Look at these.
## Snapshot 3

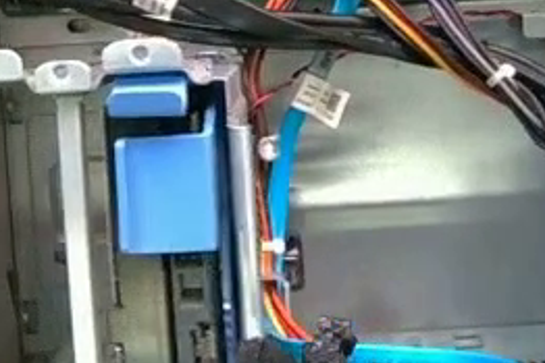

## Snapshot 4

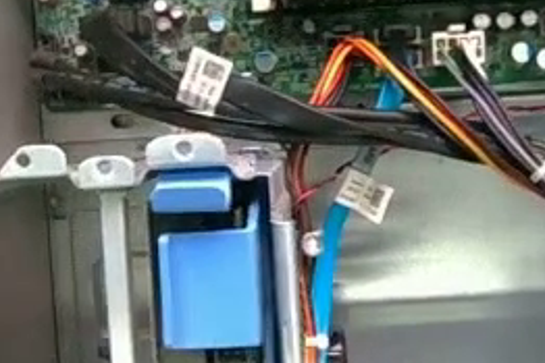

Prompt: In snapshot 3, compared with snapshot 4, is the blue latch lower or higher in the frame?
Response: Higher.

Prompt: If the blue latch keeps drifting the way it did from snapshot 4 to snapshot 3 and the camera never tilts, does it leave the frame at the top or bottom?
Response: Top.

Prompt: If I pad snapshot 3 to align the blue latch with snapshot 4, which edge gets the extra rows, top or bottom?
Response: Top.

